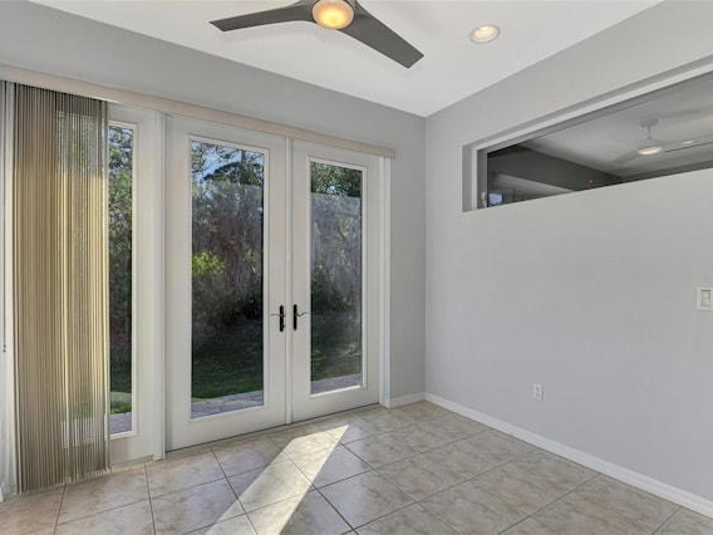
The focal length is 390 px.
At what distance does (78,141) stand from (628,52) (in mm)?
3389

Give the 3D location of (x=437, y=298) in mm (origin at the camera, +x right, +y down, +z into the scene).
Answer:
(790, 300, 3784)

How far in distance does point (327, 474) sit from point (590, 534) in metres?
1.44

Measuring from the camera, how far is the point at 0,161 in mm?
2140

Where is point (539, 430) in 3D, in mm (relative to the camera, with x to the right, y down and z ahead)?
(1353, 1204, 2874)

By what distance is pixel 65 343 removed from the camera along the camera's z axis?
7.41 feet

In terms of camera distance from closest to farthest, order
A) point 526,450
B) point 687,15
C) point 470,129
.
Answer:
point 687,15
point 526,450
point 470,129

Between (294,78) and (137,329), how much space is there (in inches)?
88.0

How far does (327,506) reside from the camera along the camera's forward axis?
2115 mm

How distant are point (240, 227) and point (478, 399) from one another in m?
2.45

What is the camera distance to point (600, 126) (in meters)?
2.66

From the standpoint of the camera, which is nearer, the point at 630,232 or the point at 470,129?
the point at 630,232

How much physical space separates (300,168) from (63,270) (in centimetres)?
179

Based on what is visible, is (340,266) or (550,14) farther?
(340,266)

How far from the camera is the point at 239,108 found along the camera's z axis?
291 centimetres

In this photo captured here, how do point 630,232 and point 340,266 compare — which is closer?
point 630,232

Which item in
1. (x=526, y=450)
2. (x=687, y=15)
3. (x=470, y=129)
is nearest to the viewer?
(x=687, y=15)

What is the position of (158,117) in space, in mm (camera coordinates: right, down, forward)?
(-1335, -1013, 2611)

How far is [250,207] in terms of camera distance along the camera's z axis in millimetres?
3019

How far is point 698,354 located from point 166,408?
326 cm

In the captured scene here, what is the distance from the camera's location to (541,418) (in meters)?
2.86

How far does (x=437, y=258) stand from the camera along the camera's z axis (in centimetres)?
378

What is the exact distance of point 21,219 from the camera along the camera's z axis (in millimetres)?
2158
